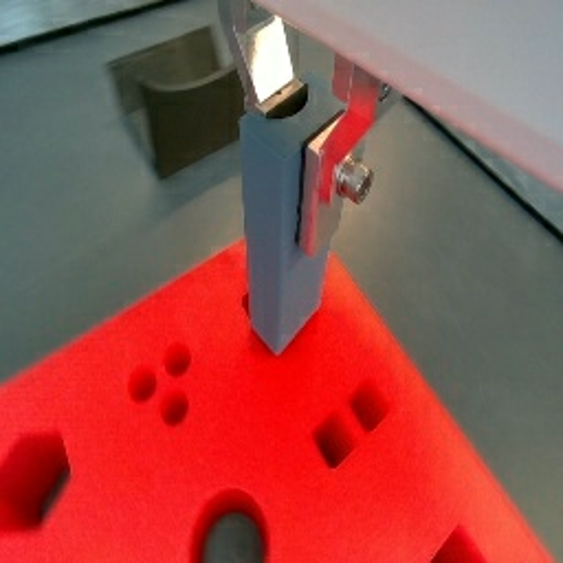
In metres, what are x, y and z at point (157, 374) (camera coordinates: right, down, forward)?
(-0.063, 0.036, 0.183)

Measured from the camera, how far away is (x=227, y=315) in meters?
0.203

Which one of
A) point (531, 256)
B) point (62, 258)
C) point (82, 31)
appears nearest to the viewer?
point (62, 258)

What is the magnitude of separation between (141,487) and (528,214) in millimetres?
377

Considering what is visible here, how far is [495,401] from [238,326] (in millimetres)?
191

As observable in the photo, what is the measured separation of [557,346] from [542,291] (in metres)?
0.040

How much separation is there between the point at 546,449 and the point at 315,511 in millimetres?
182

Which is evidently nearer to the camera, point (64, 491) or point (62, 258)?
point (64, 491)

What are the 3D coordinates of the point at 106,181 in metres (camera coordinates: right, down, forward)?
(-0.153, -0.070, 0.311)

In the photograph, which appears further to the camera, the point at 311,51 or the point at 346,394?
the point at 311,51

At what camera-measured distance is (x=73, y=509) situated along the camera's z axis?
0.152 m

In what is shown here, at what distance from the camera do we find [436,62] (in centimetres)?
6.4

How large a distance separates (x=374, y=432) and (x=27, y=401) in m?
0.177

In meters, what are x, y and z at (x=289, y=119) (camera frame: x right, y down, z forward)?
(0.005, -0.045, 0.127)

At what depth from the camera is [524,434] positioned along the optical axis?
0.775ft

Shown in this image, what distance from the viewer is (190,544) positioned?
0.495ft

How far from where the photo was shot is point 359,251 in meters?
0.297

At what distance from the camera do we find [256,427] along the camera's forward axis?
0.175m

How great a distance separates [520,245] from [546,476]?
15.9 centimetres

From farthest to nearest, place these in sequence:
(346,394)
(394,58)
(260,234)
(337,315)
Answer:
(337,315)
(346,394)
(260,234)
(394,58)

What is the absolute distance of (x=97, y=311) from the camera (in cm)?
25.3

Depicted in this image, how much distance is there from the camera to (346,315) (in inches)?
8.23

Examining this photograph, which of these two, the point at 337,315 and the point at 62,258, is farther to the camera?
the point at 62,258
